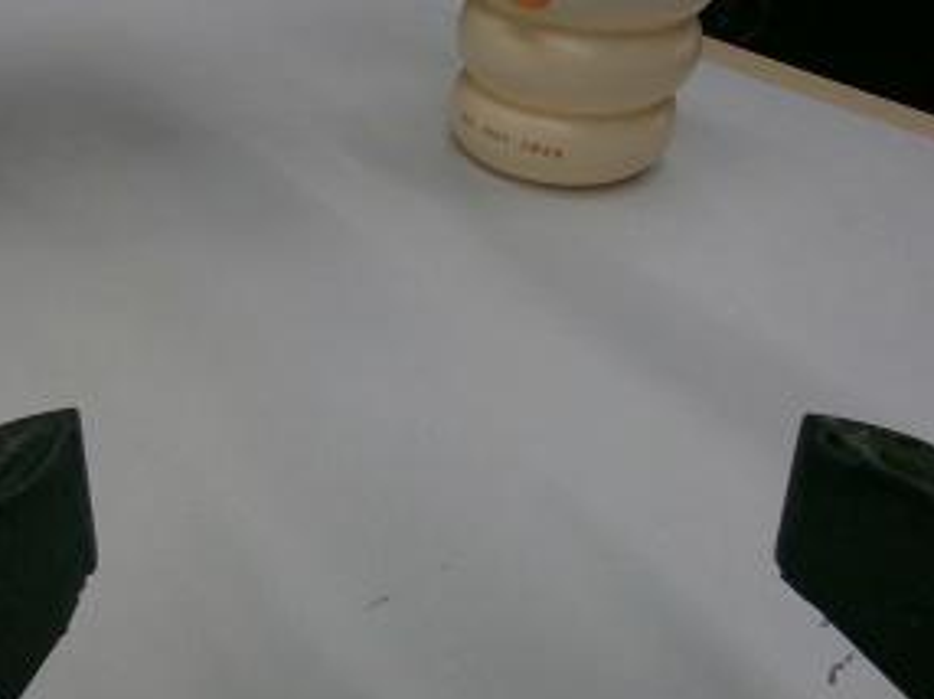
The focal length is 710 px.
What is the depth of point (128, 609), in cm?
16.8
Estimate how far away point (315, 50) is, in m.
0.422
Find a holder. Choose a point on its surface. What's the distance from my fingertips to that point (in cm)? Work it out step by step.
Where the fingertips would meet: pixel (430, 432), depth ≈ 11.2 cm
Holder: pixel (579, 89), depth ≈ 27.6 cm
Ahead = object depth − fingertip depth = 27.6 − 11.2 = 16.4 cm
Right of the fingertips ≈ 7.1 cm
Down from the fingertips ≈ -12.4 cm
Straight-line distance = √(ahead² + right² + down²) = √(16.4² + 7.1² + (-12.4)²) = 21.8 cm
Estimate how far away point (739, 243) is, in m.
0.285
